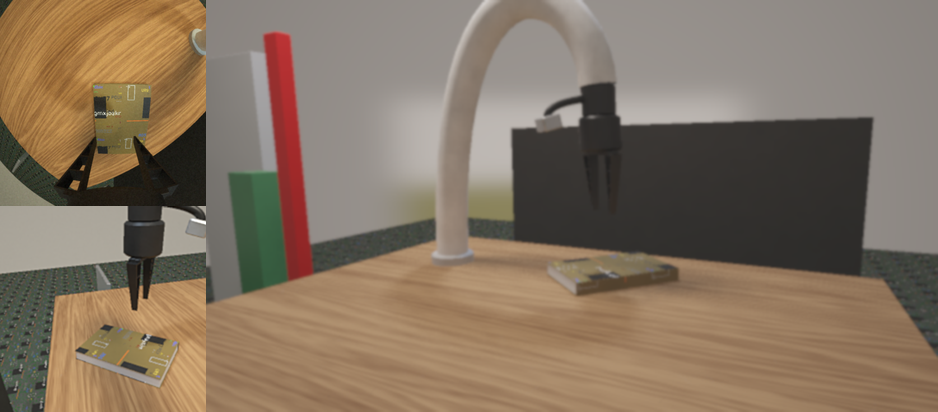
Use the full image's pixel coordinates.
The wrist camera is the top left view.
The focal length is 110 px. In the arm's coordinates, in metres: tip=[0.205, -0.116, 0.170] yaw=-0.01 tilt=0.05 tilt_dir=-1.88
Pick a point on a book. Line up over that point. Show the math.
Book: at (120, 116)
Spot straight below the gripper: (115, 115)
Gap right in the picture ≈ 0.015 m
Gap up in the picture ≈ -0.001 m
Picture right, in the arm's axes = (cos(yaw), sin(yaw)) = (cos(-0.01), sin(-0.01)) = (1.000, -0.010)
Picture up, in the arm's axes = (-sin(yaw), cos(yaw)) = (0.010, 1.000)
Move = gap right * picture right + gap up * picture up = 0.015 * (1.000, -0.010) + (-0.001) * (0.010, 1.000) = (0.015, -0.001) m
Goal = tip + move = (0.205, -0.116) + (0.015, -0.001) = (0.220, -0.117) m
Distance to move = sqrt(0.015^2 + (-0.001)^2) = 0.015 m
Lined up before moving (within 0.02 m)? 0.015 < 0.02, so yes
